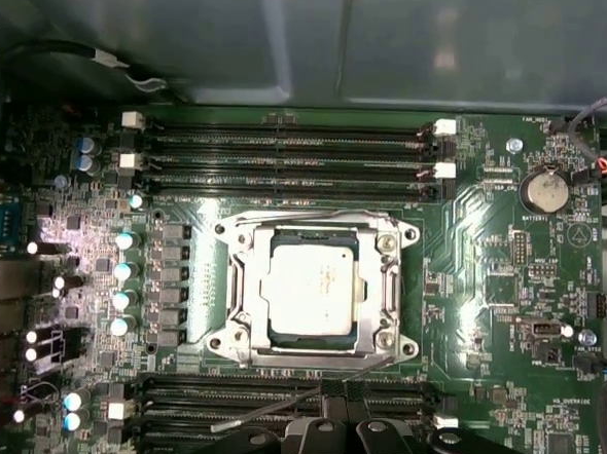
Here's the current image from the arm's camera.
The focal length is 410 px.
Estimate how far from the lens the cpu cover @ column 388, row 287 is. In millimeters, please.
194 mm.
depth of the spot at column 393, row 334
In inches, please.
7.6 in.
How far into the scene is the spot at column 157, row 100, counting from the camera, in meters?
0.204 m.
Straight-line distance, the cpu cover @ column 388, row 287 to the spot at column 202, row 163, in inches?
4.3 in.
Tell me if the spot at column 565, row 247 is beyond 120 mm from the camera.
Yep.
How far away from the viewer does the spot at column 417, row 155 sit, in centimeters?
19.8 cm.
